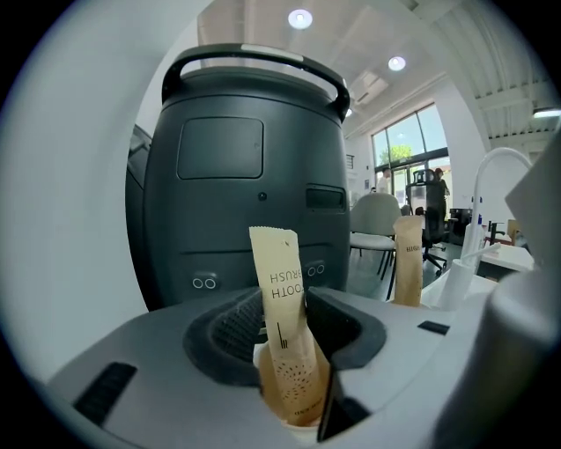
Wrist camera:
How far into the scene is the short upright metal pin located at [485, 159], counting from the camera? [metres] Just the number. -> no short upright metal pin in this image
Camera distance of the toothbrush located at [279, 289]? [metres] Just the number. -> 0.098
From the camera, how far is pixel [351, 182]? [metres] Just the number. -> 5.893
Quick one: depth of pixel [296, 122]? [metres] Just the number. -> 0.241
